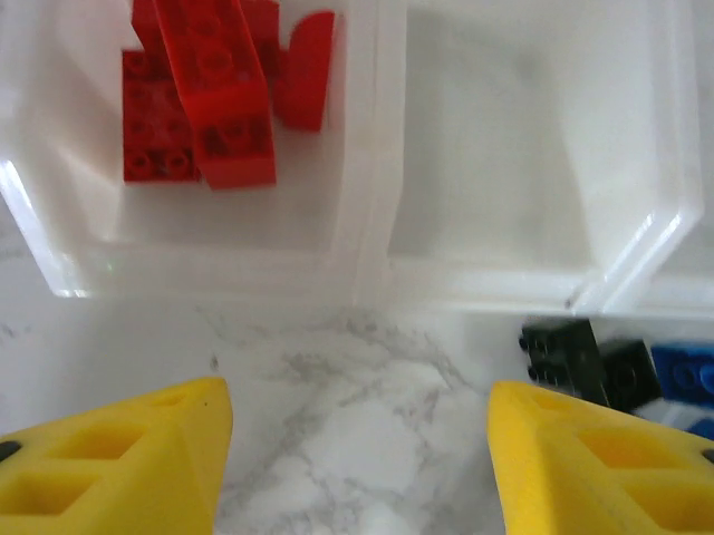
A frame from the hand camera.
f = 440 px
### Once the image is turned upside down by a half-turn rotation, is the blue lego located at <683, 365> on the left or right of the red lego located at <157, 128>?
left

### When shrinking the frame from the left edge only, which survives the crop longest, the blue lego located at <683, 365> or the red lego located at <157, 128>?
the blue lego

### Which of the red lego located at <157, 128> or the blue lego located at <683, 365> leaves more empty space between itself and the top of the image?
the blue lego

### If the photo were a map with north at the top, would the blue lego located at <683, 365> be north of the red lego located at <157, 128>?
no

